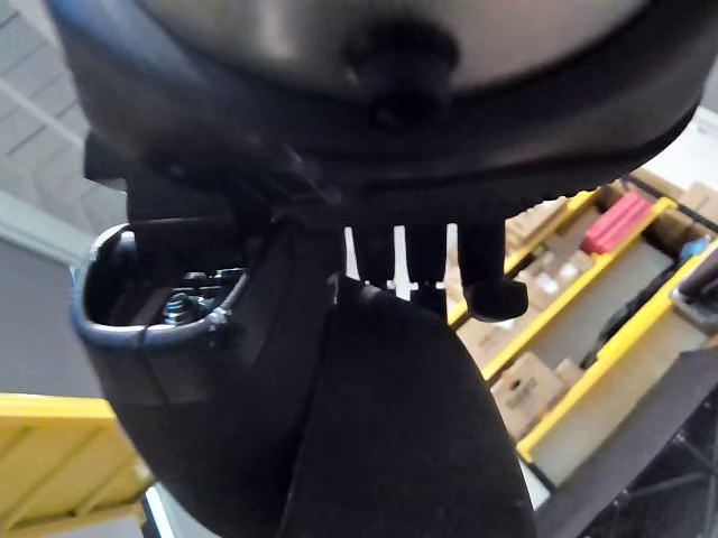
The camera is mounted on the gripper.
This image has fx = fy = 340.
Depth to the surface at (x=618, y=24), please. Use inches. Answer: 1.8 inches or so.
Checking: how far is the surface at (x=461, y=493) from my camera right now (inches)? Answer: I'd estimate 2.4 inches.
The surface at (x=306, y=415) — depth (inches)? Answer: Estimated at 2.4 inches.
